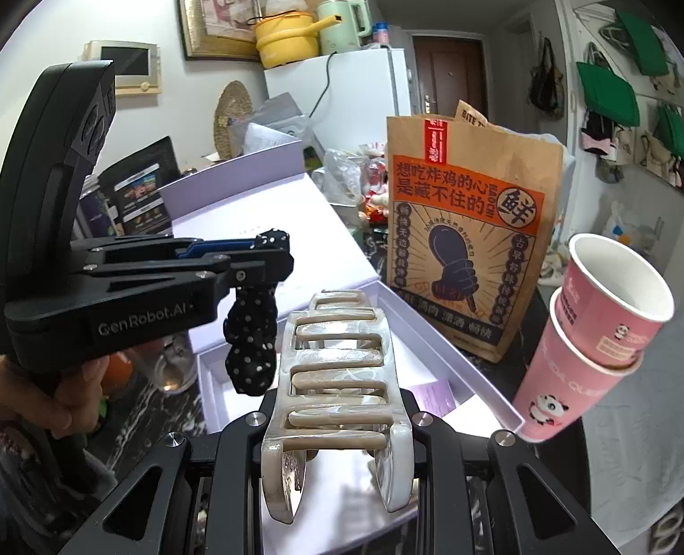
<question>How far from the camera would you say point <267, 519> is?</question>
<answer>roughly 0.158 m</answer>
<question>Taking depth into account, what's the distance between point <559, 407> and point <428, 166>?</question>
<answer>roughly 0.221 m</answer>
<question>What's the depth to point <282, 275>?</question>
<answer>roughly 0.157 m</answer>
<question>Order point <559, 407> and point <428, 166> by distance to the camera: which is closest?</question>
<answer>point <559, 407></answer>
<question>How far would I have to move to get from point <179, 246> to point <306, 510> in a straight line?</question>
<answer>roughly 0.222 m</answer>
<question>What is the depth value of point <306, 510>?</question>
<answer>roughly 0.167 m</answer>
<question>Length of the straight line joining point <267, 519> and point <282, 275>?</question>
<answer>roughly 0.204 m</answer>
